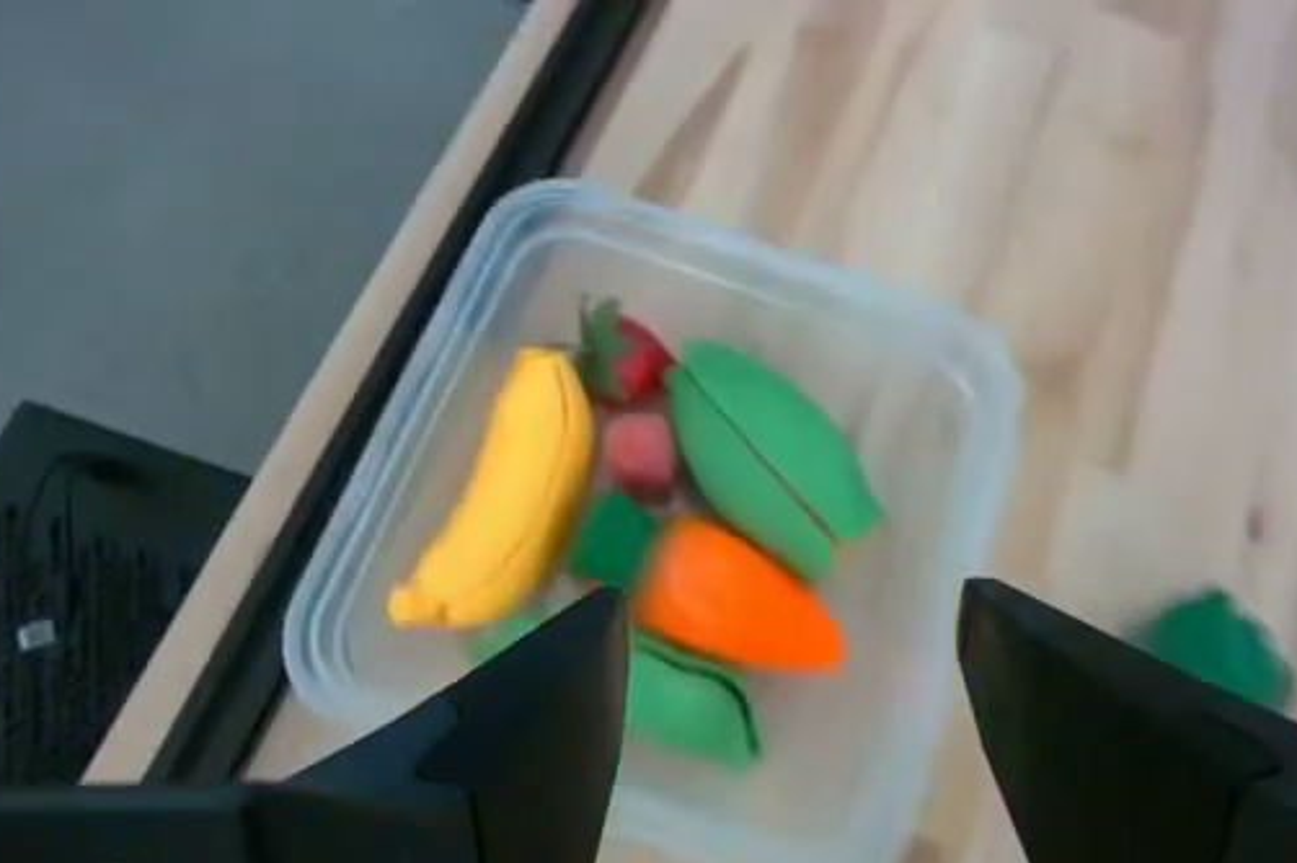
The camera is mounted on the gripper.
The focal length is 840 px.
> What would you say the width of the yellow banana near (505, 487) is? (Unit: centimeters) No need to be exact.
Probably around 4 cm.
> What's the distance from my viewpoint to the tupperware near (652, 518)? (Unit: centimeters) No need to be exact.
26 cm.
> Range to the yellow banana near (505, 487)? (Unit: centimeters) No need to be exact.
Estimated at 26 cm.
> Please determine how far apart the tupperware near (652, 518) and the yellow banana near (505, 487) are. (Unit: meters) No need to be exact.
0.05 m
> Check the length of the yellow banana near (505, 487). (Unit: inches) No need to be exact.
close to 4 in
